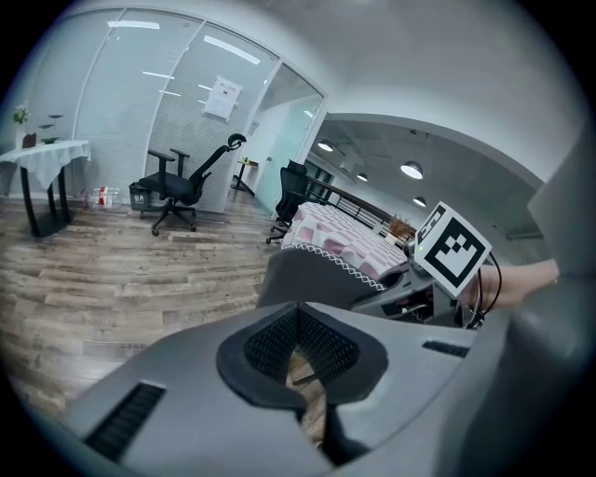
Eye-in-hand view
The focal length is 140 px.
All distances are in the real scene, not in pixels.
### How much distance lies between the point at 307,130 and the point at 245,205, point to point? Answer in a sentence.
Taking depth into account, the point at 307,130 and the point at 245,205 are 1.77 m apart.

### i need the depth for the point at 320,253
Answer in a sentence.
From where the picture was taken, the point at 320,253 is about 0.20 m away.

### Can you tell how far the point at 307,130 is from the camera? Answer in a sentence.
As far as I can tell, the point at 307,130 is 1.98 m from the camera.

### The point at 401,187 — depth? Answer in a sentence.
Relative to the camera, the point at 401,187 sits at a depth of 5.20 m.

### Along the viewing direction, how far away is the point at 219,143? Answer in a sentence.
Measured from the camera, the point at 219,143 is 1.42 m away.

